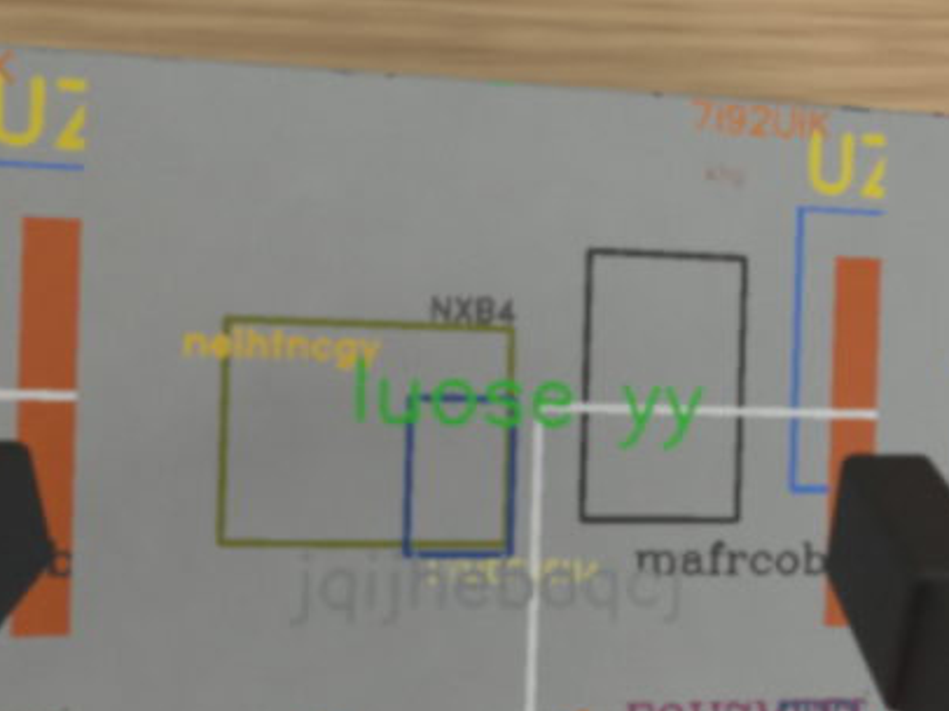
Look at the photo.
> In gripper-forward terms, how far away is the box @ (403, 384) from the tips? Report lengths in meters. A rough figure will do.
0.03 m.
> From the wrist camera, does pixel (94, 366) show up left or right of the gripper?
Left.
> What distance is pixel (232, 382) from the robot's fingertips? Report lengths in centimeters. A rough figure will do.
4 cm.
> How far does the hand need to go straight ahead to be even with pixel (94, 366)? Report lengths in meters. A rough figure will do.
0.02 m.
